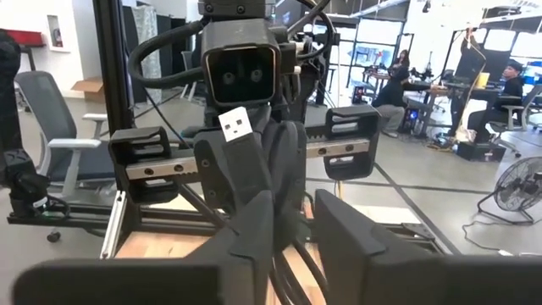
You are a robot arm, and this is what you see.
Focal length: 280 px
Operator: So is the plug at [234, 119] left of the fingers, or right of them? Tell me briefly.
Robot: Confirmed: left.
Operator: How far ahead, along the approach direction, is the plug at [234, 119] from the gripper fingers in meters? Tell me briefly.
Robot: It's 0.062 m.
